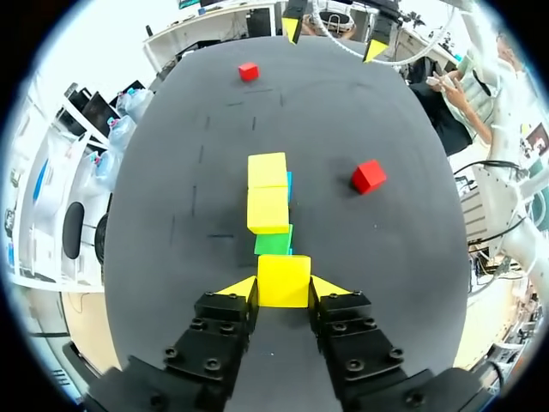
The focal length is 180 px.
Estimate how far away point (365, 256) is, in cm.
20.3
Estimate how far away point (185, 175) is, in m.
0.244
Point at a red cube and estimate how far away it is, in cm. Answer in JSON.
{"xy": [369, 176], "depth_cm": 20.1}
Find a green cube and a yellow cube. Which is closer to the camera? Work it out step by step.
Green cube: at (268, 244), depth ≈ 15.4 cm
Yellow cube: at (283, 275), depth ≈ 10.5 cm
Comparison: 10.5 < 15.4
Closer to the camera: yellow cube
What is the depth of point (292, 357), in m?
0.169
